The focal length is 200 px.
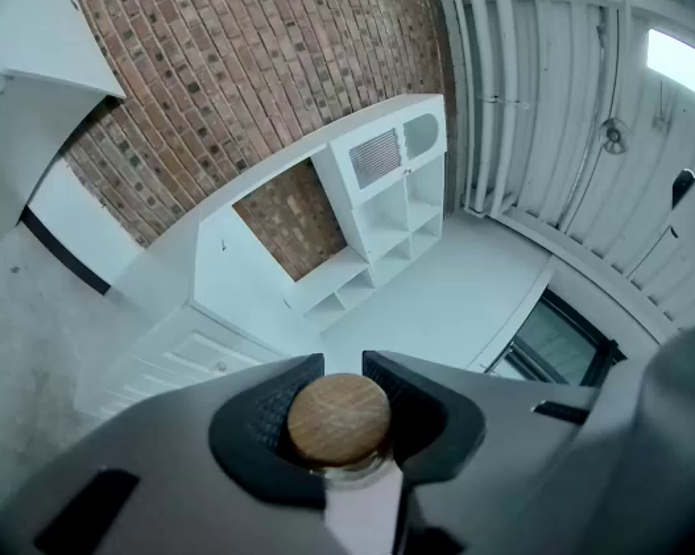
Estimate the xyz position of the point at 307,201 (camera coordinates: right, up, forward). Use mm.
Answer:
(-213, 415, 1014)

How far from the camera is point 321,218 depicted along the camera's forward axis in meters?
1.129

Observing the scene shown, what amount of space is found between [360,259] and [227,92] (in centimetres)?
105.5

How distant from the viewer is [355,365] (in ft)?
3.940

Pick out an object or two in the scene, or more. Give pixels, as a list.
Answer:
- round wooden stopper (338, 418)

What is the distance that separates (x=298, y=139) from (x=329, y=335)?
115.6cm

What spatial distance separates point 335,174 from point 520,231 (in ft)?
5.930

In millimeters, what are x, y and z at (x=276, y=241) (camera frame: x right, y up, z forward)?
(-401, 198, 1065)

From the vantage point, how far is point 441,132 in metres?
0.793

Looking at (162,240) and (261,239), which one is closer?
(162,240)

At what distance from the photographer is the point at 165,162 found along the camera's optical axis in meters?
0.539

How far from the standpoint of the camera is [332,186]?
2.746 ft

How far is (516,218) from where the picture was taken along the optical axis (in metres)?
1.511

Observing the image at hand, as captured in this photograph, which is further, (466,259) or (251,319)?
(466,259)

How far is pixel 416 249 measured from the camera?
142.6 cm

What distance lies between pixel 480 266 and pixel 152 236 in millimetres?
2179

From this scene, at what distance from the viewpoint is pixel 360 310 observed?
138.7 centimetres

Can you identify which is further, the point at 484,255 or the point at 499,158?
the point at 484,255
